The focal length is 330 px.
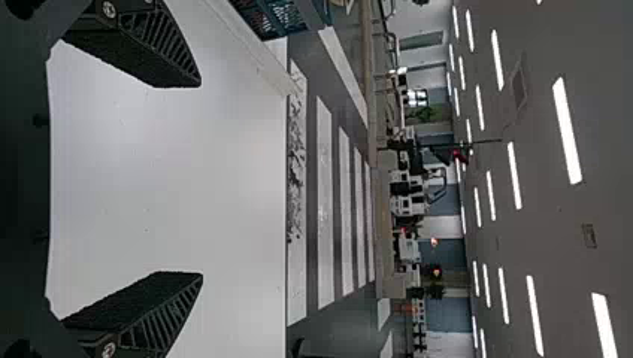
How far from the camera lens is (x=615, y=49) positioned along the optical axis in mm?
2779

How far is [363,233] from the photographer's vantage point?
549.4 cm

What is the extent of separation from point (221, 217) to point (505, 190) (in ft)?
23.856

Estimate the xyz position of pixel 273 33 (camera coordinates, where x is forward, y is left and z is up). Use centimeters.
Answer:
(63.3, 9.3, 28.3)

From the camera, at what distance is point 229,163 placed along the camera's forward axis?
543 mm

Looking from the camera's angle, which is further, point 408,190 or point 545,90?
point 408,190

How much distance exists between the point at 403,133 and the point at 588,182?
5.805 meters

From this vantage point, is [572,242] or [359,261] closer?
[572,242]

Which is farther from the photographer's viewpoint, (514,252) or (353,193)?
(514,252)

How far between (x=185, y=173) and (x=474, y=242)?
12161 mm

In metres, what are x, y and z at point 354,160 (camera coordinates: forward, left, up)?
(5.217, -0.529, 0.277)

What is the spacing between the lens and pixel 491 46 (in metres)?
6.810

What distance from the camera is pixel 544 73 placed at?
14.070 feet

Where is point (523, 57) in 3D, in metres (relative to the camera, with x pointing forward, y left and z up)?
(5.008, -3.142, 1.877)

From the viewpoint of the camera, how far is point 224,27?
0.555m

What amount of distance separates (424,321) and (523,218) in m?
8.819

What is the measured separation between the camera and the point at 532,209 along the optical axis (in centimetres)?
510.6

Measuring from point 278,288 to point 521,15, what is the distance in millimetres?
6010

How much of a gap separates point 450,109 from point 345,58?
30.993ft

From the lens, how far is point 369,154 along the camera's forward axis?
21.595ft

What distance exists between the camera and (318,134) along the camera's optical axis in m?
3.516

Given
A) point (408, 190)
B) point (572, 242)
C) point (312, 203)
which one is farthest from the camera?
point (408, 190)

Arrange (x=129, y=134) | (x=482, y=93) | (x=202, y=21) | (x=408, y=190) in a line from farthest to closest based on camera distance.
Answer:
(x=408, y=190)
(x=482, y=93)
(x=202, y=21)
(x=129, y=134)
